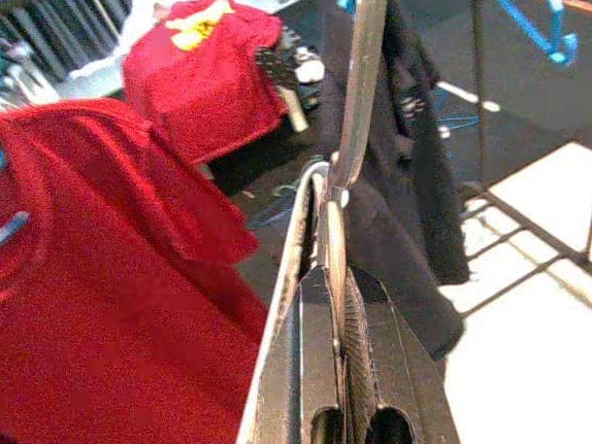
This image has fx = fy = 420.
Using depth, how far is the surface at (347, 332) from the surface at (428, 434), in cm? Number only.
2.3

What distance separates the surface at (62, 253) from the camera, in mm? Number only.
402

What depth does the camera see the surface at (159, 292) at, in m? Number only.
0.483

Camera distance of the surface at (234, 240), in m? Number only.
0.540

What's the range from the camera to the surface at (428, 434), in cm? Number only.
6.1

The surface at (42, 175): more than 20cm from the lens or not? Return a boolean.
true

